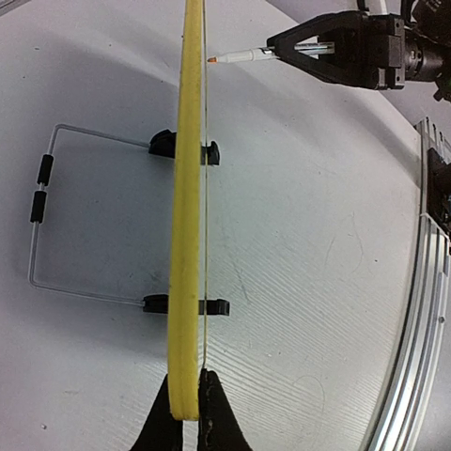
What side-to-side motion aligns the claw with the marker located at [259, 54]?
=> Right by 5.0 cm
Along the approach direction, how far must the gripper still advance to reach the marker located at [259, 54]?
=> 19.3 cm
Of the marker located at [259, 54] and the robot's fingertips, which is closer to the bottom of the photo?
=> The robot's fingertips
